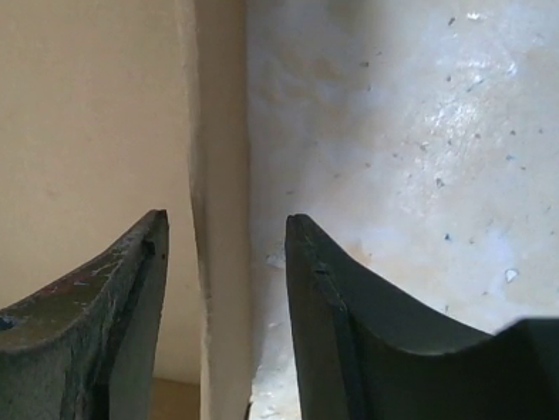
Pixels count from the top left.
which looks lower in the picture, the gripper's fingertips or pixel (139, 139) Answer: The gripper's fingertips.
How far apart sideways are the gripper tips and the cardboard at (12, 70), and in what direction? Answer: Left 7.9 centimetres.
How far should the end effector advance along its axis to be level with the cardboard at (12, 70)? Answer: 7.7 centimetres.
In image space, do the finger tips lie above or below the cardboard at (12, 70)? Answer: Below.
